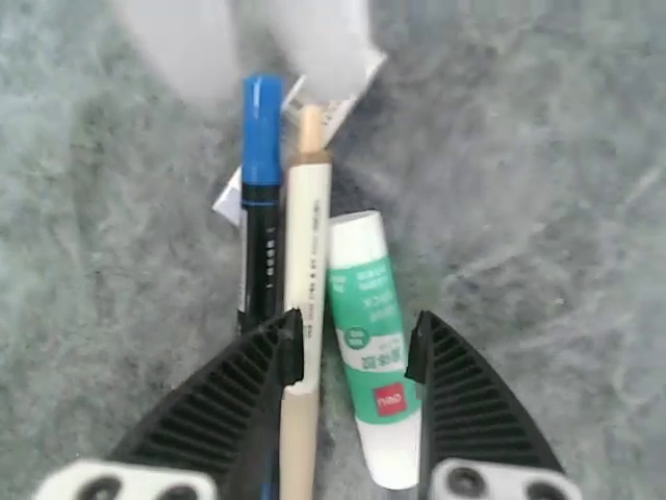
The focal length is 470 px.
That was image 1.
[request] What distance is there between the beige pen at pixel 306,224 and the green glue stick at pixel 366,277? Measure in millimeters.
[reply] From the beige pen at pixel 306,224 to the green glue stick at pixel 366,277 it is 23 mm.
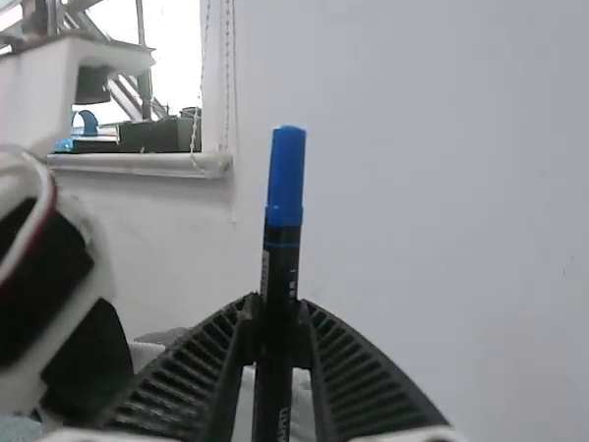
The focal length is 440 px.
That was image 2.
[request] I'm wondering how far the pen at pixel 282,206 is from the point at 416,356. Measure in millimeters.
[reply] The 3D distance between the point at 416,356 and the pen at pixel 282,206 comes to 351 mm.
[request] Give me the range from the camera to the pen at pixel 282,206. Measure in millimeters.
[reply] The pen at pixel 282,206 has a depth from the camera of 121 mm.
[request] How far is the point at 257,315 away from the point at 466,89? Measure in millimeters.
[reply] The distance separating the point at 257,315 and the point at 466,89 is roughly 327 mm.
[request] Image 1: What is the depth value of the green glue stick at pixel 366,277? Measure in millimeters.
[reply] The camera is separated from the green glue stick at pixel 366,277 by 132 mm.
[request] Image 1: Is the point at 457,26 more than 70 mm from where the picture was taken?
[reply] yes
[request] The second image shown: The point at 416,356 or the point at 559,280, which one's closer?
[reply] Of the point at 559,280 and the point at 416,356, nearest the camera position is the point at 559,280.
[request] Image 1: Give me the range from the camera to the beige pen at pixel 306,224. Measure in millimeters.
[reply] In camera coordinates, the beige pen at pixel 306,224 has a depth of 128 mm.
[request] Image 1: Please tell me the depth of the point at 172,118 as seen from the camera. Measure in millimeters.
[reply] The distance from the camera to the point at 172,118 is 140 mm.
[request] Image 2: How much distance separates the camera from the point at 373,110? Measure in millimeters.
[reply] The range from the camera to the point at 373,110 is 438 mm.
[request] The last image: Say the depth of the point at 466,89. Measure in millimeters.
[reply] The camera sees the point at 466,89 at a depth of 375 mm.
